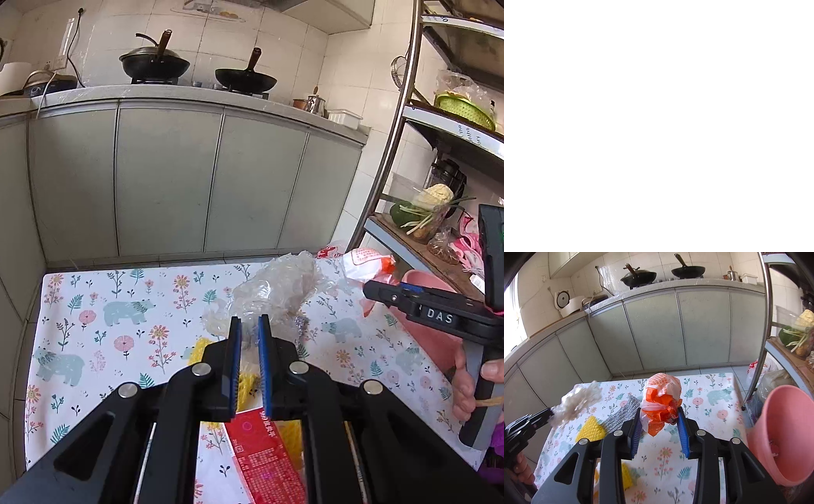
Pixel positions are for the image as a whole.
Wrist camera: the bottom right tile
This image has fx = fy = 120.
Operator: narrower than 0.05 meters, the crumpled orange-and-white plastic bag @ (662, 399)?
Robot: yes
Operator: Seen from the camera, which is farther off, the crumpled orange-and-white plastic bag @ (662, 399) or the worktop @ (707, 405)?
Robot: the worktop
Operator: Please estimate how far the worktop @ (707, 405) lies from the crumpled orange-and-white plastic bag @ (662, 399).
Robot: ~6 inches
